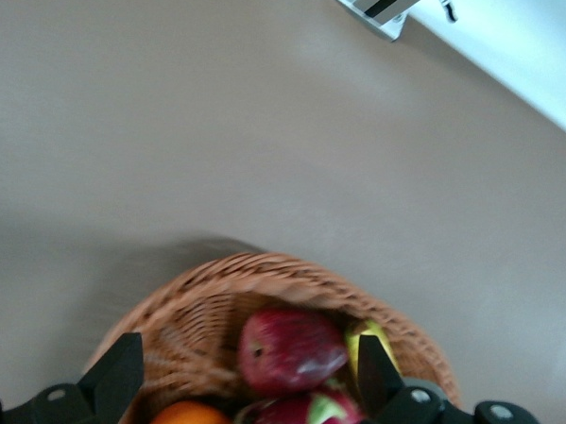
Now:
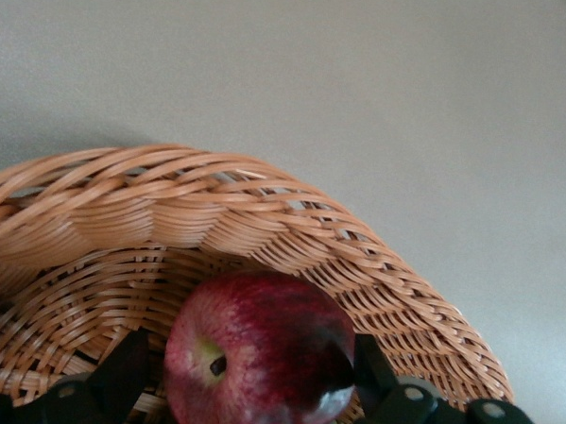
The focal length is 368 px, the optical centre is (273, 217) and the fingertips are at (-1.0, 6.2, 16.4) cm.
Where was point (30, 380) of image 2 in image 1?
[173, 365]
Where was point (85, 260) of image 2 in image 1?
[196, 303]
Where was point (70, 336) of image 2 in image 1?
[193, 342]
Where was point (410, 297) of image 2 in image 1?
[369, 311]
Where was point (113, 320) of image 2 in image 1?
[212, 332]
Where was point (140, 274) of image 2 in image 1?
[222, 307]
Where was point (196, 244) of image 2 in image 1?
[249, 290]
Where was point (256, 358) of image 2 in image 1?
[273, 349]
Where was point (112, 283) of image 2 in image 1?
[210, 313]
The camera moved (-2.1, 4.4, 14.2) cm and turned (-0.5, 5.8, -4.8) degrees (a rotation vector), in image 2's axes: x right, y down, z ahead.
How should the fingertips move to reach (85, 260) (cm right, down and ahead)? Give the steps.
Match in image 1: (196, 303)
Lens distortion: small
Corrected for the turn = (196, 303) rotated by (0.5, -5.8, 4.8) degrees = (149, 293)
Disparity in x = 149 - 85 = 64 px
Pixels from centre = 149 - 273 = -124 px
Depth = (focal length · move right - pixels from centre · move ahead) / disparity = (368 · (-2.1) - (-124) · 14.2) / 64 = (-772.8 - (-1760.8)) / 64 = 988 / 64 = 15.4 cm
Right of the camera = (x - centre x) · depth / focal length = (85 - 273) · 15.4 / 368 = -7.9 cm
Down from the camera = (y - centre y) · depth / focal length = (260 - 217) · 15.4 / 368 = 1.8 cm
From the fingertips = (right, down, depth) - fingertips = (-7.9, 1.8, 15.4) - (-1.0, 6.2, 16.4) = (-6.9, -4.4, -1.0) cm
If I closed now, would that point be between the fingertips? no
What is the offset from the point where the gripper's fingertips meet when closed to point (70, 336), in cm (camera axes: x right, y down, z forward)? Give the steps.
Match in image 1: (193, 342)
Lens distortion: small
Corrected for the turn = (193, 342) rotated by (0.5, -5.8, 4.8) degrees = (143, 333)
Disparity in x = 143 - 70 = 73 px
Pixels from centre = 143 - 273 = -130 px
Depth = (focal length · move right - pixels from centre · move ahead) / disparity = (368 · (-2.1) - (-130) · 14.2) / 73 = (-772.8 - (-1846)) / 73 = 1073.2 / 73 = 14.7 cm
Right of the camera ≈ -8.2 cm
Down from the camera ≈ 4.9 cm
From the fingertips = (right, down, depth) - fingertips = (-8.2, 4.9, 14.7) - (-1.0, 6.2, 16.4) = (-7.2, -1.3, -1.7) cm
If I closed now, would that point be between the fingertips? no
